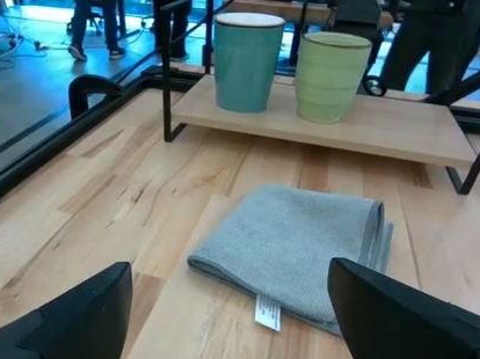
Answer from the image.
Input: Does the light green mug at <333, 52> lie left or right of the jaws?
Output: Right
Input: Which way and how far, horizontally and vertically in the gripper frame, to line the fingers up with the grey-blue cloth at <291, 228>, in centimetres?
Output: Right: 8.6 centimetres; down: 8.9 centimetres
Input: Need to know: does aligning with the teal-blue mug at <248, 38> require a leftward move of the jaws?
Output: No
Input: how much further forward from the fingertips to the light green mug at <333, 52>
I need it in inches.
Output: 15.7 inches
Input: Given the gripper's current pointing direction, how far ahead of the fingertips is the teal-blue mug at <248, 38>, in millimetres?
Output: 418 millimetres
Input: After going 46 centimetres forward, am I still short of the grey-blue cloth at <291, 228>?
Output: No
